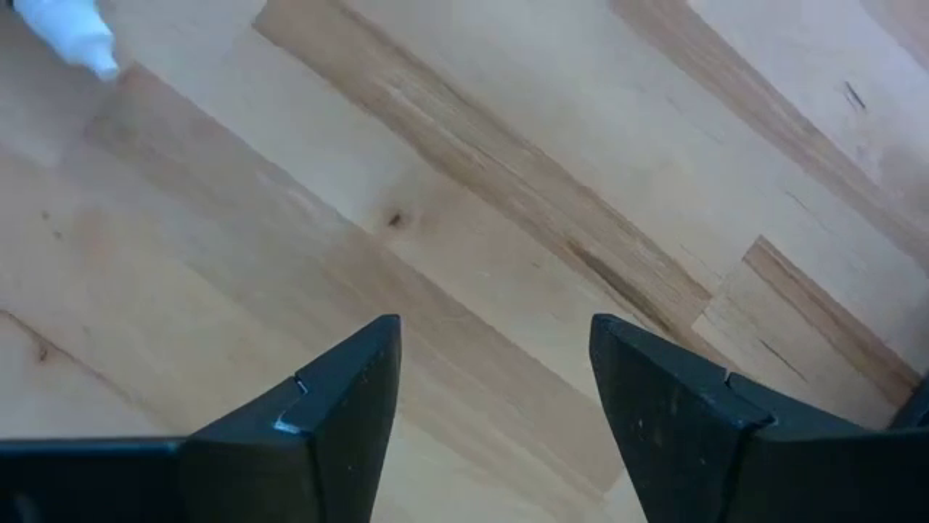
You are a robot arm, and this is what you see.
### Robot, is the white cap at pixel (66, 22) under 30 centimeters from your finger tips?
yes

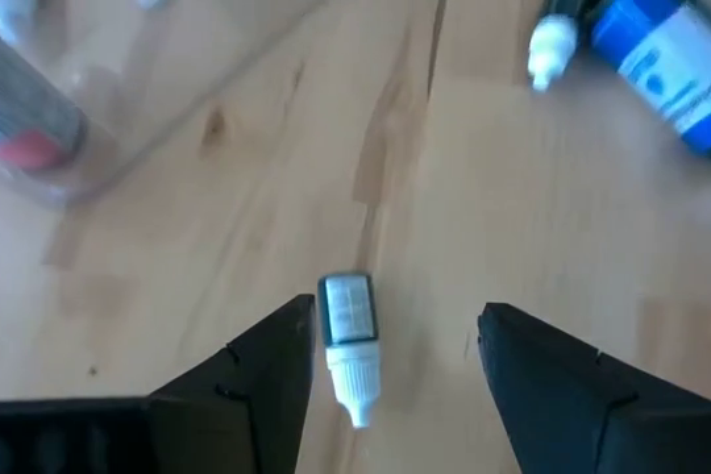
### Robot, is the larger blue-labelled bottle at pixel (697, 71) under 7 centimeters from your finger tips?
no

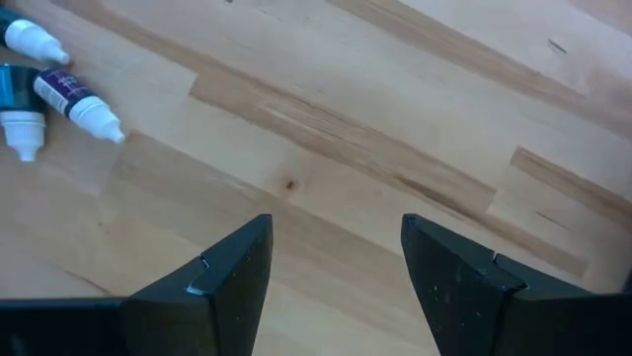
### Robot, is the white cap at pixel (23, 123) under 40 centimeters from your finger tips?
yes

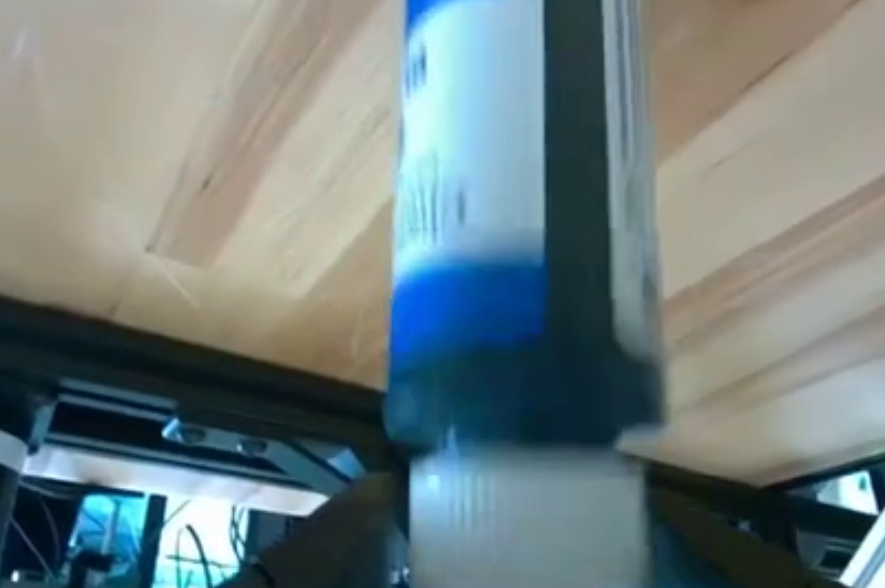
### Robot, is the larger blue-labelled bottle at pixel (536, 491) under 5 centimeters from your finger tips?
yes

